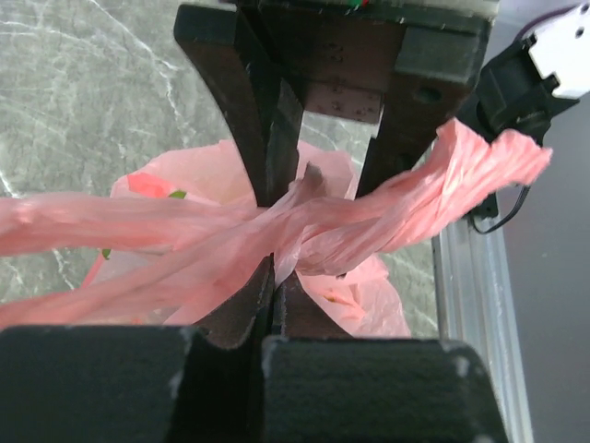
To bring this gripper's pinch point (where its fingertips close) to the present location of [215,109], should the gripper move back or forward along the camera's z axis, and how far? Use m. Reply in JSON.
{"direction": "forward", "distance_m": 0.269}

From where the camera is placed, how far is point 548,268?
446 mm

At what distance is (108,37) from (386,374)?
1.657 ft

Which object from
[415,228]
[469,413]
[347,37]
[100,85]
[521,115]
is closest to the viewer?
[469,413]

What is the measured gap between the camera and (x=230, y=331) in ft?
0.253

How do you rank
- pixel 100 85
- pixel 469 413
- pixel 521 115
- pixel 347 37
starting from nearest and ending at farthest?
pixel 469 413, pixel 347 37, pixel 521 115, pixel 100 85

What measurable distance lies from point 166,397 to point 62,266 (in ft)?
1.184

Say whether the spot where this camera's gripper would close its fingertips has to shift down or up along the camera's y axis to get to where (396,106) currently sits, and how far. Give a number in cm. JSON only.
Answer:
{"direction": "up", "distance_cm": 5.2}

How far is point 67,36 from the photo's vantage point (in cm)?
40.8

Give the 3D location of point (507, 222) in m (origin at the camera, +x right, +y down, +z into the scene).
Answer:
(0.271, -0.001, 0.454)

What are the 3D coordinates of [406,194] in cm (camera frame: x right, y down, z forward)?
(3.8, -1.0, 12.3)

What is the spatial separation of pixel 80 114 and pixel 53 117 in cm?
2.6

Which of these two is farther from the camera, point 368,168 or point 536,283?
point 536,283

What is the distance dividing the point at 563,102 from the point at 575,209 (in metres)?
0.221

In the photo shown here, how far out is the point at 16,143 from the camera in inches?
14.06

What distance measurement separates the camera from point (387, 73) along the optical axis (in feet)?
0.391

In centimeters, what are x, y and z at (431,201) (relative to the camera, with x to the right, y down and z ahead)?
(4.6, -0.7, 12.0)

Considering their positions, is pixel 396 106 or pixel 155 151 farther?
pixel 155 151

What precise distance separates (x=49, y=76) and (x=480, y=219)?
52.4 centimetres

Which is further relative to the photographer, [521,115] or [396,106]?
[521,115]

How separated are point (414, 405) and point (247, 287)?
0.275ft

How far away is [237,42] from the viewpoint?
0.099m

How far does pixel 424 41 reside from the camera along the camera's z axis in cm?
8.8

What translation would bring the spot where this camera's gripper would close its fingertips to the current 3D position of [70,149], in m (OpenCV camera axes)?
(-0.223, -0.093, 0.217)

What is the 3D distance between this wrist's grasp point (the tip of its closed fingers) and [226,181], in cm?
12.7

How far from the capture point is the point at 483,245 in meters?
0.436

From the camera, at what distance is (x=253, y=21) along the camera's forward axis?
108 mm
